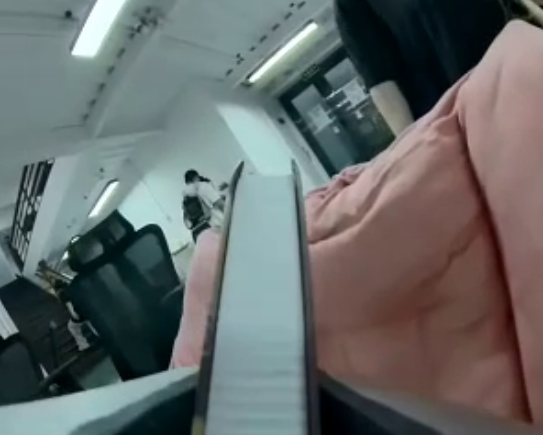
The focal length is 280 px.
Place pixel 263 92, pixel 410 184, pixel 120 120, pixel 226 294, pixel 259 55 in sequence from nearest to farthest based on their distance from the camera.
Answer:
pixel 226 294, pixel 410 184, pixel 120 120, pixel 259 55, pixel 263 92

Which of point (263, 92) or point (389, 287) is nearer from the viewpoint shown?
point (389, 287)

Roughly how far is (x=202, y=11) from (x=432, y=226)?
134.33 inches

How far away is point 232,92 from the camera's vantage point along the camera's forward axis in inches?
169.80

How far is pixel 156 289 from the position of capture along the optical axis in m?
1.134

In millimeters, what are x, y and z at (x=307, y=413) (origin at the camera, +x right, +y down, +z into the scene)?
(11, 56, 69)

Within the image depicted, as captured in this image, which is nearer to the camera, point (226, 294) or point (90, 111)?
point (226, 294)

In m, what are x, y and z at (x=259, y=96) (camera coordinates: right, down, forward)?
(-0.217, -2.272, 5.019)

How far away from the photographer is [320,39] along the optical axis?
14.757 feet

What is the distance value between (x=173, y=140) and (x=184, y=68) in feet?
3.599

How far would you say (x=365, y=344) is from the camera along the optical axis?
0.336m

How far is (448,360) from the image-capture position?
0.825ft

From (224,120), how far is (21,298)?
5.677 m

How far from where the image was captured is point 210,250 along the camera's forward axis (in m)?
0.528

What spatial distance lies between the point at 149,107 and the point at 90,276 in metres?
3.329

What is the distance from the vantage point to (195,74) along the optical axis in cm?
375.4

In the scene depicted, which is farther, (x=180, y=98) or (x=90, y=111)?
(x=180, y=98)

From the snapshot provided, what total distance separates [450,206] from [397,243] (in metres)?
0.070

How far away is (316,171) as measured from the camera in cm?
523.7

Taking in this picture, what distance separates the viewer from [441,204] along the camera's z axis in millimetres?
273

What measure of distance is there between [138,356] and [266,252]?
1.284m

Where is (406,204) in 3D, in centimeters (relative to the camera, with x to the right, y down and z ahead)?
(14.8, -1.5, 28.9)

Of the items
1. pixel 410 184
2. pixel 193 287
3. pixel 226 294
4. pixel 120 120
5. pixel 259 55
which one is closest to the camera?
pixel 226 294
